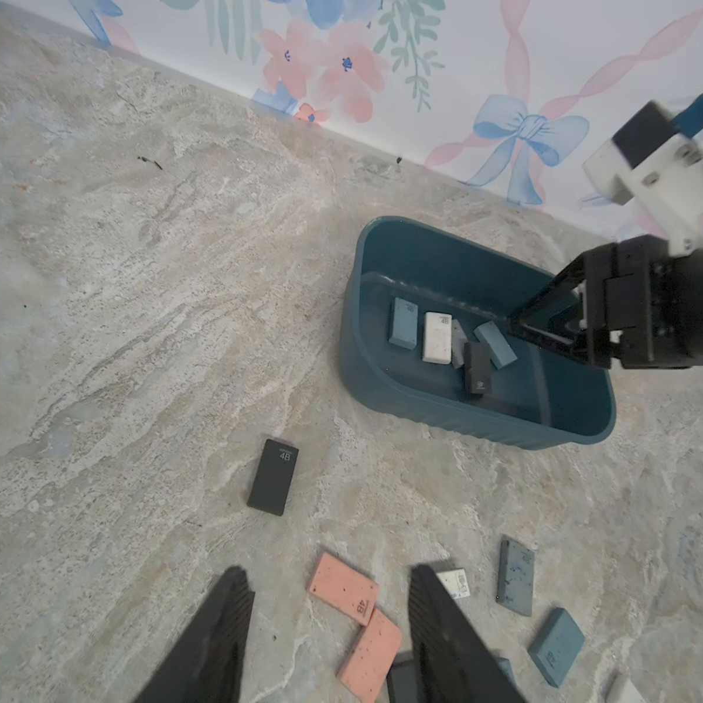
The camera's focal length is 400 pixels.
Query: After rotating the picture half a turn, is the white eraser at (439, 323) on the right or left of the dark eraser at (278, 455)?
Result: Left.
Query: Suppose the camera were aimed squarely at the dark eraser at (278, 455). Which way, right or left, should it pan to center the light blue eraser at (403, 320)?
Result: Right.
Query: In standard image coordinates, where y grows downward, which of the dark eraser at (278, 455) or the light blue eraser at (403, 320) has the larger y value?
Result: The dark eraser.
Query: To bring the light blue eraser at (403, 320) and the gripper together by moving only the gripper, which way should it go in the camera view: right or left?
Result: Right.
